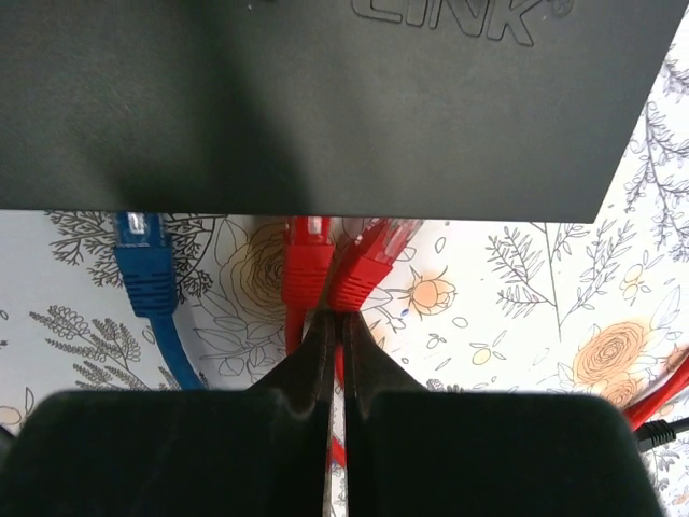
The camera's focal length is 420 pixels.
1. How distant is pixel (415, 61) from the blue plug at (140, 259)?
85 mm.
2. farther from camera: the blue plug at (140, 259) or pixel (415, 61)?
The blue plug at (140, 259).
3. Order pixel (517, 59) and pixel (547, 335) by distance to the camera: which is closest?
Pixel (517, 59).
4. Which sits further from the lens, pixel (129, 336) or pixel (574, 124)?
Pixel (129, 336).
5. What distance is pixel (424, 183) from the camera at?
107 mm.
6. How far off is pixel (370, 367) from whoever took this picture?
91 mm.
